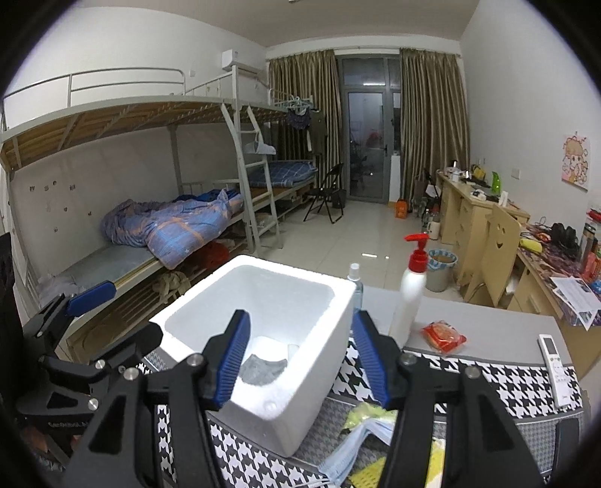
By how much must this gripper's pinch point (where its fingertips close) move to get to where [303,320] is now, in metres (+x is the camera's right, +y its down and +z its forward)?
(0.002, 0.048, 0.170)

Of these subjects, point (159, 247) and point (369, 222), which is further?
point (369, 222)

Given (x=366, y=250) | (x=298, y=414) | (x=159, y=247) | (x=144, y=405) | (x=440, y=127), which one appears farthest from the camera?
(x=440, y=127)

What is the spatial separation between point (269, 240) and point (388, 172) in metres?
2.295

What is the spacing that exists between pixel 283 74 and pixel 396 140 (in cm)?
228.2

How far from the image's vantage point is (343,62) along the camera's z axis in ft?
9.177

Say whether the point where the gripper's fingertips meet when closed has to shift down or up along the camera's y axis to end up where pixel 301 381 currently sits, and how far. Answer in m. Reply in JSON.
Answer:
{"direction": "down", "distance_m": 0.055}

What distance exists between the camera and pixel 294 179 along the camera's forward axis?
3.151 m

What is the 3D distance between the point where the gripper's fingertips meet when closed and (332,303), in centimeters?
10.6

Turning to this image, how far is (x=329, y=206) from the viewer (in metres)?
3.524

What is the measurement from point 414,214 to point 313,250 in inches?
77.28

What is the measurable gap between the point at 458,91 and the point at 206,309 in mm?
4051

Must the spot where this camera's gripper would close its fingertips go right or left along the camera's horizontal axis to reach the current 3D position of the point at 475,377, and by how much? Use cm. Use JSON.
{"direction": "right", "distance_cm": 6.2}

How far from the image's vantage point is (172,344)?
0.178 meters

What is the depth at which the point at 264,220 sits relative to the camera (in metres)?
2.287

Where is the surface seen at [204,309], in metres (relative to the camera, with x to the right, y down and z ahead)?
(-0.118, 0.064, 0.258)

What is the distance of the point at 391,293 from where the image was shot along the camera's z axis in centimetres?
48.2

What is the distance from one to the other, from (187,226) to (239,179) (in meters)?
0.795

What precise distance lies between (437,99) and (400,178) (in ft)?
4.930

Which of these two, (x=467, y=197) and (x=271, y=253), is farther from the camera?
(x=271, y=253)

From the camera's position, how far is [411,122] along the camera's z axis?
9.119ft

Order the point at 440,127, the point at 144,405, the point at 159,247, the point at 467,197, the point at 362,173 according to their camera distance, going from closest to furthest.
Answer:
1. the point at 144,405
2. the point at 159,247
3. the point at 467,197
4. the point at 440,127
5. the point at 362,173

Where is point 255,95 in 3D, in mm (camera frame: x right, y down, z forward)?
(-772, -2710, 3141)

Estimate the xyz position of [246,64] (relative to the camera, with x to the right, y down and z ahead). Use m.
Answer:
(-0.882, -3.092, 2.661)

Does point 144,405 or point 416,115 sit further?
point 416,115

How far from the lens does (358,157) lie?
354.4 cm

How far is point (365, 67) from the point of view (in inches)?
107.42
